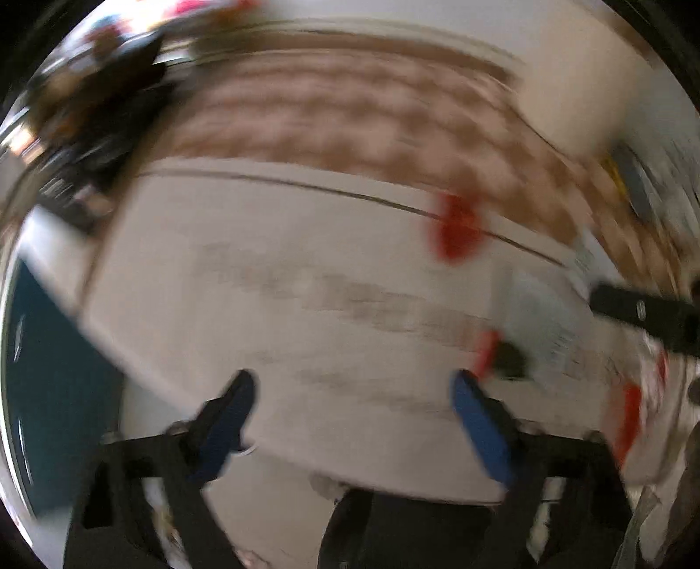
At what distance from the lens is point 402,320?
211mm

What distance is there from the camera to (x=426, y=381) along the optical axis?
0.640 ft

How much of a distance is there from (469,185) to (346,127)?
0.507ft

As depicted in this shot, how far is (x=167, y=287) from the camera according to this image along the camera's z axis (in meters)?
0.226

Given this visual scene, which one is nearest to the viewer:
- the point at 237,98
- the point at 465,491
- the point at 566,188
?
the point at 465,491

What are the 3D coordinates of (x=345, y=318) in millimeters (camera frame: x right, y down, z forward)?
(-4, 27, 216)

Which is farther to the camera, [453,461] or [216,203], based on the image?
[216,203]

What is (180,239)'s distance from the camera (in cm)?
24.1

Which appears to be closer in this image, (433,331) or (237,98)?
(433,331)

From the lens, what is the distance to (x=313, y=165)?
25.9cm

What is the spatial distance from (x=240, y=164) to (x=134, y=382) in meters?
1.279

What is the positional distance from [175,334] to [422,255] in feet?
0.796

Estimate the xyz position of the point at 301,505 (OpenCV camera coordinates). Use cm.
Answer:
(-18.8, 85.5, 75.4)

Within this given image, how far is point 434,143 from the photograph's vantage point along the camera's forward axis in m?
0.261

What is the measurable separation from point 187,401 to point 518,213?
14.68 inches

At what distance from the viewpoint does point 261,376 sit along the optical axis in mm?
202

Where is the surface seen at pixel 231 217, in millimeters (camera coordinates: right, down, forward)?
(-120, -69, 245)

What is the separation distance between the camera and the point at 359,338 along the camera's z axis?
8.30 inches

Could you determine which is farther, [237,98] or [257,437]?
[237,98]

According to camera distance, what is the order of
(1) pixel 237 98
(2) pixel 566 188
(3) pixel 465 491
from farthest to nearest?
(1) pixel 237 98 > (2) pixel 566 188 > (3) pixel 465 491

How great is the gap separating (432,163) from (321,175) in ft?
0.387

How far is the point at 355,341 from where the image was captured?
210mm

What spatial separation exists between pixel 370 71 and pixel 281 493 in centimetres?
126.7
